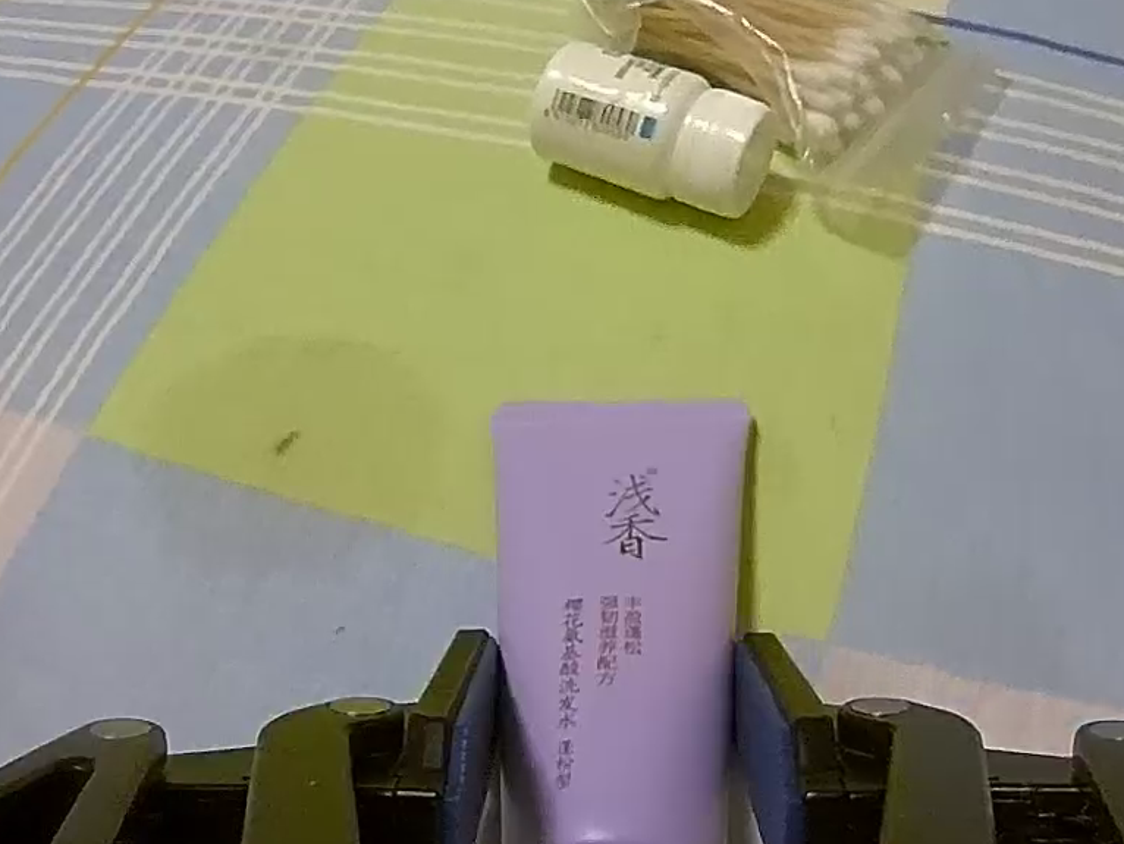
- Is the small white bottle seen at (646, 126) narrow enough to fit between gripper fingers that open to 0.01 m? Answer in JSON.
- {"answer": false}
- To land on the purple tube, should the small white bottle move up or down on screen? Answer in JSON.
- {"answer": "down"}
